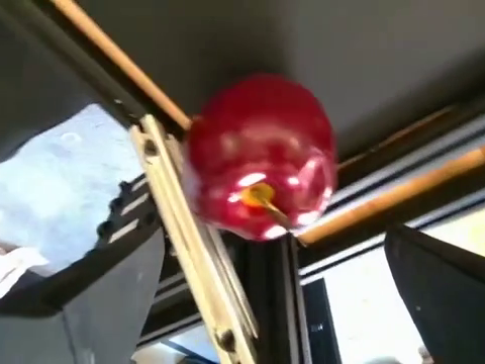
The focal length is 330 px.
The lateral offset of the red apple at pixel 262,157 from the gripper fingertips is 6 millimeters left.
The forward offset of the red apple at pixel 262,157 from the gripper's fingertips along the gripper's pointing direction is 20 millimeters.
